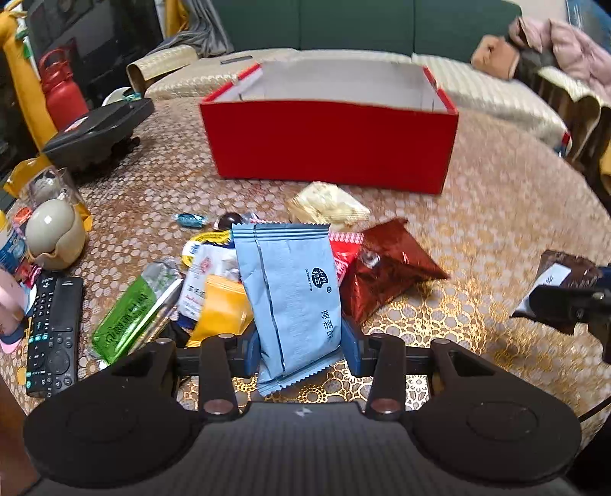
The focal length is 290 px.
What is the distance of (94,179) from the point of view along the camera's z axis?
0.425m

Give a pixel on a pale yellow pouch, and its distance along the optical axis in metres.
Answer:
(328, 208), 0.230 metres

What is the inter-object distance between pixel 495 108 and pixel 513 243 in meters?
0.839

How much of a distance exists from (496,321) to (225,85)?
40.0cm

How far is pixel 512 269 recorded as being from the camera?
0.228 metres

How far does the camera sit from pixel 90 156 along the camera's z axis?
0.372 meters

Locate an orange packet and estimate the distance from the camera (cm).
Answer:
(222, 305), 17.0 cm

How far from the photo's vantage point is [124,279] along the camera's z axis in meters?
0.262

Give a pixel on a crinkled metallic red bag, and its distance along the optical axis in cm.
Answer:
(386, 271), 19.8 cm

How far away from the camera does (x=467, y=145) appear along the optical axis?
38.0 cm

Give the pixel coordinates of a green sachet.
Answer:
[134, 317]

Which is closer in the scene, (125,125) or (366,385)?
(366,385)

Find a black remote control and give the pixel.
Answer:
(54, 336)

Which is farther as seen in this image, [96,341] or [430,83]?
[430,83]

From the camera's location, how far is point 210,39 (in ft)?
4.272

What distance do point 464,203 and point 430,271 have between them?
151 millimetres

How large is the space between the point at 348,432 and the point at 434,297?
0.643 ft

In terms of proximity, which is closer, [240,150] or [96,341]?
[96,341]

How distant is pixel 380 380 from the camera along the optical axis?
0.239 ft

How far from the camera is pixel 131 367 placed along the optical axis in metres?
0.075

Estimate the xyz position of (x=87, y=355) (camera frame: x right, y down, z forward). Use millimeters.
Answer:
(-206, 98, 204)

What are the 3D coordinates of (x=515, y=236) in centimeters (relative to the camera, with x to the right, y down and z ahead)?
(23.7, -1.9, 25.3)
